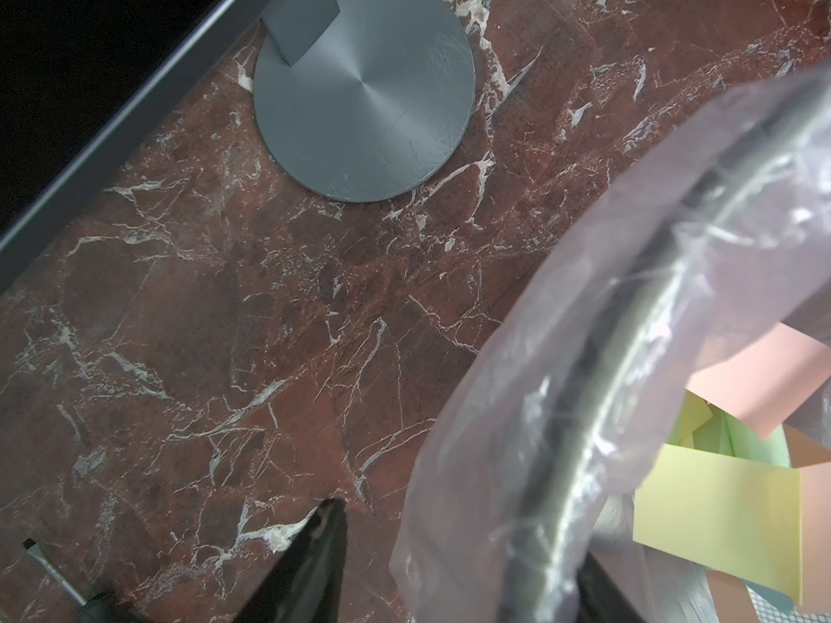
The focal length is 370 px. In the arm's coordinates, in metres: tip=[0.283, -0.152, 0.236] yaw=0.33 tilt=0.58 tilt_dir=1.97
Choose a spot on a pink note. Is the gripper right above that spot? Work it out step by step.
Pink note: pixel (766, 380)
Where the gripper would land: (446, 395)
Error right in the image ≈ 0.161 m
Error up in the image ≈ 0.022 m
Image right, in the arm's axes = (cos(yaw), sin(yaw)) = (cos(0.33), sin(0.33)) = (0.946, 0.324)
Image up, in the arm's axes = (-sin(yaw), cos(yaw)) = (-0.324, 0.946)
Move = error right × image right + error up × image up = 0.161 × (0.946, 0.324) + 0.022 × (-0.324, 0.946) = (0.145, 0.073) m
New position = tip + move = (0.283, -0.152) + (0.145, 0.073) = (0.428, -0.079) m
Distance to move = √(0.145² + 0.073²) = 0.162 m
Lined up (within 0.02 m)? 0.162 ≥ 0.02, so no
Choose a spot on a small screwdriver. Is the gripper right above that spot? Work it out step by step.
Small screwdriver: pixel (106, 612)
Where the gripper would land: (446, 395)
Error right in the image ≈ -0.280 m
Error up in the image ≈ -0.163 m
Image right, in the arm's axes = (cos(yaw), sin(yaw)) = (cos(0.33), sin(0.33)) = (0.946, 0.324)
Image up, in the arm's axes = (-sin(yaw), cos(yaw)) = (-0.324, 0.946)
Move = error right × image right + error up × image up = -0.280 × (0.946, 0.324) + (-0.163) × (-0.324, 0.946) = (-0.212, -0.245) m
New position = tip + move = (0.283, -0.152) + (-0.212, -0.245) = (0.071, -0.397) m
Distance to move = √((-0.212)² + (-0.245)²) = 0.324 m
Lined up (within 0.02 m)? 0.324 ≥ 0.02, so no
